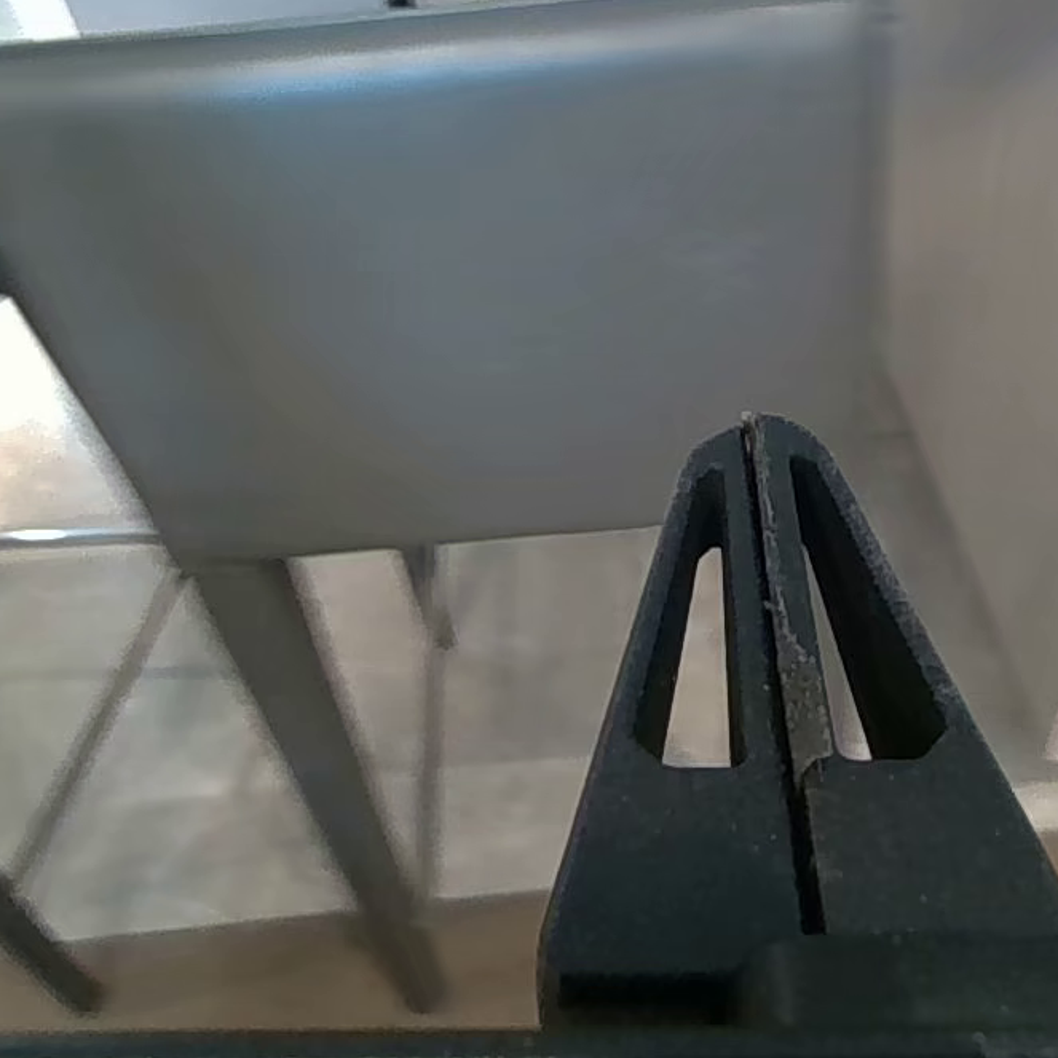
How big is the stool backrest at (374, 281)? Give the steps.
Physical size ≈ 35.8 cm
Edge pixels: (26, 311), (880, 238)
Apparent size = √((880 - 26)² + (311 - 238)²) = 857 px
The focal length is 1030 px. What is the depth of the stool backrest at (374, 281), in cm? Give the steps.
Depth = focal length × physical size / apparent size = 1030 × 35.8 / 857 = 43.0 cm
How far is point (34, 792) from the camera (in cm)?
104.4
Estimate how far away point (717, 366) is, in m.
0.461
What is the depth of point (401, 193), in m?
0.400
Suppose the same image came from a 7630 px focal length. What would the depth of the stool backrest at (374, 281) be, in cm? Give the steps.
Depth = focal length × physical size / apparent size = 7630 × 35.8 / 857 = 318.7 cm
